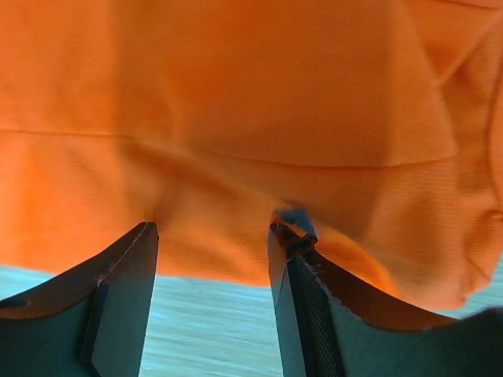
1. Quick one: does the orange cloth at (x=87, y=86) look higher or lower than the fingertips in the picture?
Higher
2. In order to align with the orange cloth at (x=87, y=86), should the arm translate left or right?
Left
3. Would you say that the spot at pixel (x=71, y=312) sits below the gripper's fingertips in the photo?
Yes
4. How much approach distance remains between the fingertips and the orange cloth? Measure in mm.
32 mm
